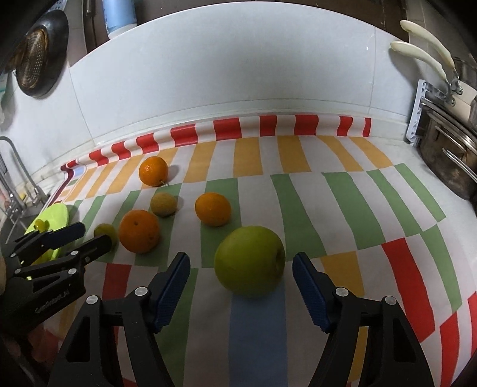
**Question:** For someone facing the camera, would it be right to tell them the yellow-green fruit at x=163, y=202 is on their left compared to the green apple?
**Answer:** no

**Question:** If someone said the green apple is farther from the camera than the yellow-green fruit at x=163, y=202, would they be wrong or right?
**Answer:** wrong

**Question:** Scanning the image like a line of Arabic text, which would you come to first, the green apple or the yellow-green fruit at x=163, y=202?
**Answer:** the green apple

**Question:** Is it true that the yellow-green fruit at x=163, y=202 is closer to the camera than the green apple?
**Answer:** no

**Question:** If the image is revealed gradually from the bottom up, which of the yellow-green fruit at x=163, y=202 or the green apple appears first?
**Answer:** the green apple

